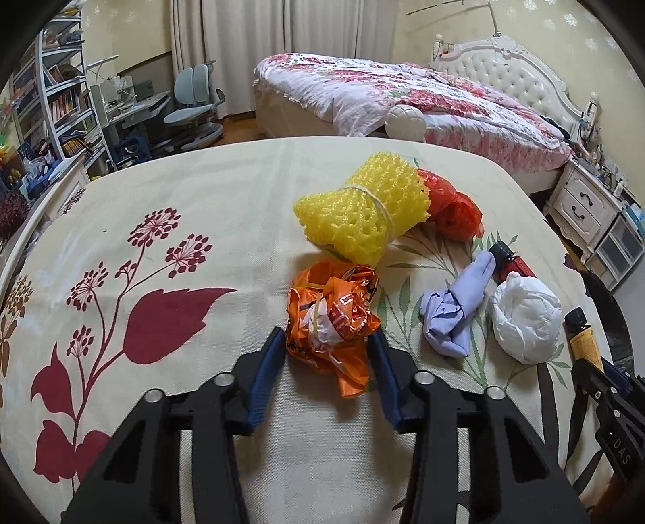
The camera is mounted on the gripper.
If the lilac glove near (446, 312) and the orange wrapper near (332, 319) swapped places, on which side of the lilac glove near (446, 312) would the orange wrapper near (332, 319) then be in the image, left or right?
Right
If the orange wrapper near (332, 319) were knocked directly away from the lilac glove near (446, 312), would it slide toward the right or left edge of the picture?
Left
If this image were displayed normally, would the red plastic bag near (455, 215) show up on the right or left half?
Right
